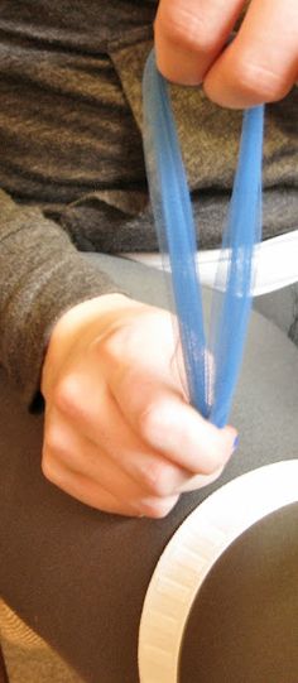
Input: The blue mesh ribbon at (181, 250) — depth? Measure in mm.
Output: 533mm
